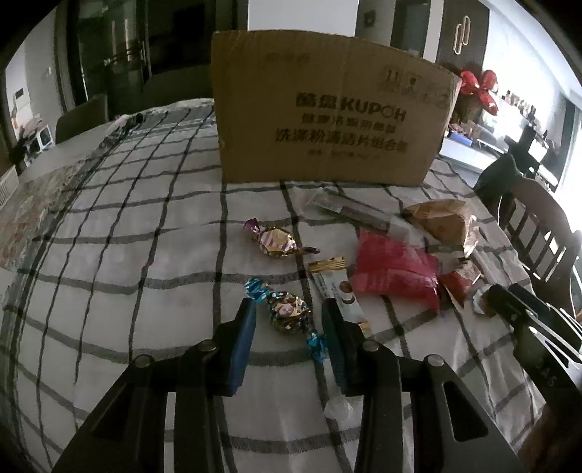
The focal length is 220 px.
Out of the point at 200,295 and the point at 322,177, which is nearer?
the point at 200,295

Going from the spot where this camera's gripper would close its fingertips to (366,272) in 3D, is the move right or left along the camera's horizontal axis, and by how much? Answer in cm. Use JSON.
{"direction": "right", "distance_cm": 5.1}

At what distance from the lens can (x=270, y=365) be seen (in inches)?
4.43

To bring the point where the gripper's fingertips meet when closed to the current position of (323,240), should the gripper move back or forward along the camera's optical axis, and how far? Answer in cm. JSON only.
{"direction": "forward", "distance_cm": 4.2}

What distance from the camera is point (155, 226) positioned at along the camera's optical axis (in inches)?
6.84

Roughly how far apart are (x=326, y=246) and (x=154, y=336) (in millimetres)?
137

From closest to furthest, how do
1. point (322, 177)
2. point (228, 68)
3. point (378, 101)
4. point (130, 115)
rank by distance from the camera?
point (228, 68) → point (378, 101) → point (322, 177) → point (130, 115)

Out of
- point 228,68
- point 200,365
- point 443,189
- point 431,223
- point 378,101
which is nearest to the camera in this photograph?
point 200,365

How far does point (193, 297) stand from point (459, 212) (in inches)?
8.87

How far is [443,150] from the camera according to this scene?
1654mm

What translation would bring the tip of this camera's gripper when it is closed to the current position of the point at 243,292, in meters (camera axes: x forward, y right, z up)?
(0.010, -0.029, 0.006)

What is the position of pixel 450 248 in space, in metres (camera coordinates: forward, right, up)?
(0.167, 0.148, -0.001)

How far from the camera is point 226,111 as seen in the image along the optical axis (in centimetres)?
15.3

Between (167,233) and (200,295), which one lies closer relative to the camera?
(200,295)

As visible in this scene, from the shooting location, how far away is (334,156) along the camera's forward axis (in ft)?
0.648

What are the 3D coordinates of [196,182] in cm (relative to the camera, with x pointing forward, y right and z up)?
(21.7, -9.7, 6.9)

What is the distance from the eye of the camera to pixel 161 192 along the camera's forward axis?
206mm

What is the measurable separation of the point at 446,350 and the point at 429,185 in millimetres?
213

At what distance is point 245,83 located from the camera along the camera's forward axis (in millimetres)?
135

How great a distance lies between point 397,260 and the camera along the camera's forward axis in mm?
139

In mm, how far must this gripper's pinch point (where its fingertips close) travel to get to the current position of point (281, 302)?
10

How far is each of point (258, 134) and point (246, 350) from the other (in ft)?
0.544

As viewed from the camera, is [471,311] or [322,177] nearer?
[471,311]

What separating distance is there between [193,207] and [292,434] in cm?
19.2

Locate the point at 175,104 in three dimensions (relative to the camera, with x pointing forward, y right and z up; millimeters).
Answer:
(465, -310, 392)

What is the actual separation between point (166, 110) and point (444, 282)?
645 mm

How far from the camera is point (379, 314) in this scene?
13.5 cm
